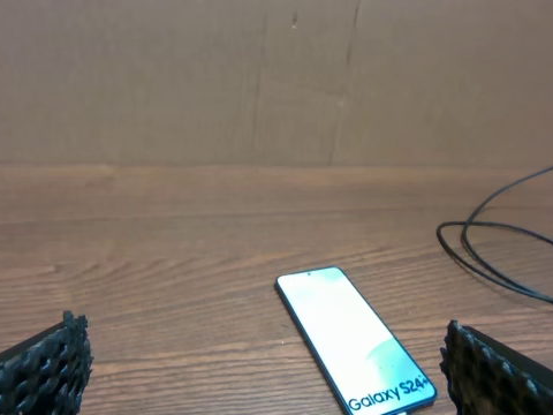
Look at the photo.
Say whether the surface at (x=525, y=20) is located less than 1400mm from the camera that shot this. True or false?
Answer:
True
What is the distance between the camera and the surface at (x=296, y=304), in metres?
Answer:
0.345m
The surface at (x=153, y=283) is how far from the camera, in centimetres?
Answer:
36.0cm
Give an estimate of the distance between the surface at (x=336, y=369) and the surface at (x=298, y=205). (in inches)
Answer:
10.8in
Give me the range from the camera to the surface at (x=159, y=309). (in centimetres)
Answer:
33.3cm
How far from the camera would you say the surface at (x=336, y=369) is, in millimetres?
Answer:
288mm
